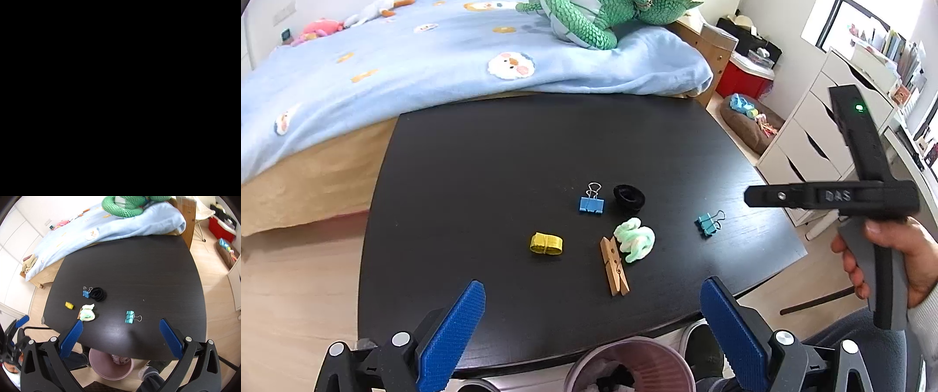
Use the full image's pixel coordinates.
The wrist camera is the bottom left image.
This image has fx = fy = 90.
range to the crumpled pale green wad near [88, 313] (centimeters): 21
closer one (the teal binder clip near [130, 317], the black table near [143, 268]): teal binder clip
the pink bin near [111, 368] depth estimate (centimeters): 39
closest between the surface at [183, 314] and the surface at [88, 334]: surface at [183, 314]
